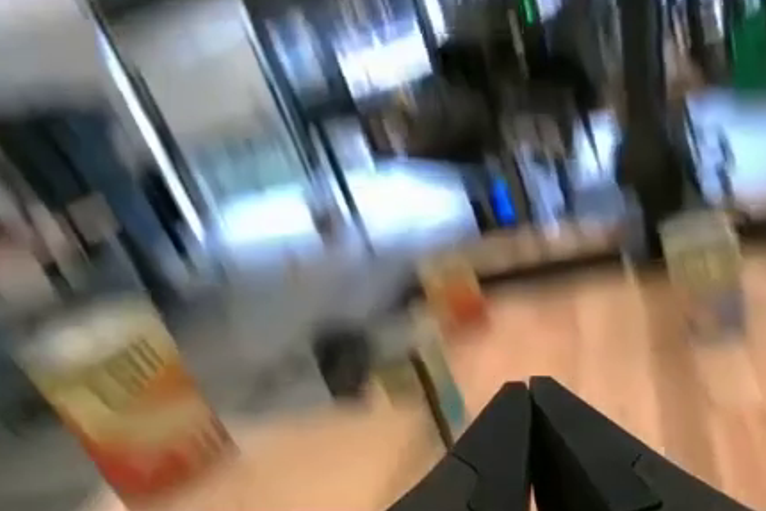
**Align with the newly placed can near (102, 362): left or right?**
Left.

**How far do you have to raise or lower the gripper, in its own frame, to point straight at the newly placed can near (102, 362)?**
Down 7.0 cm.

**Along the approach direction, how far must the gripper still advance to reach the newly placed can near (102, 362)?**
16.3 cm.

